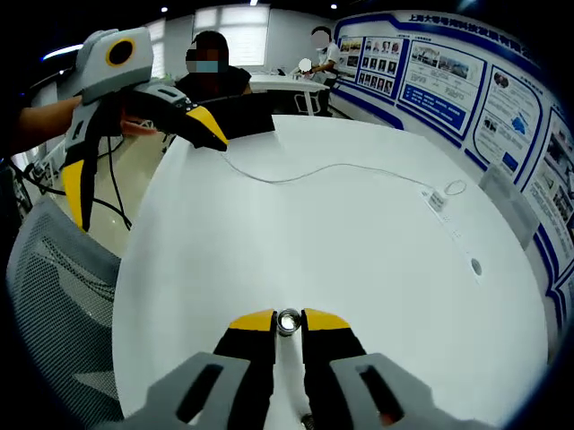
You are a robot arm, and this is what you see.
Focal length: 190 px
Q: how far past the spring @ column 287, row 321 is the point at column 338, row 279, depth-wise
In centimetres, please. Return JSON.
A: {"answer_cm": 9.7}
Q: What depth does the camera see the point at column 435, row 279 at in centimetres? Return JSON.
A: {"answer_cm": 21.1}
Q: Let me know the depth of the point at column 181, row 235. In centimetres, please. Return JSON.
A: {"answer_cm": 22.6}
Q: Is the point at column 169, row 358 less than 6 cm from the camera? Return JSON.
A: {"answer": false}
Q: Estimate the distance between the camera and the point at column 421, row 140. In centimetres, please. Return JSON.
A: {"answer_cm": 72.7}
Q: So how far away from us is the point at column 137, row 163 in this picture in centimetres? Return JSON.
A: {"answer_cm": 170.4}
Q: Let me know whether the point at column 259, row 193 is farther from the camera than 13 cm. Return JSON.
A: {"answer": true}
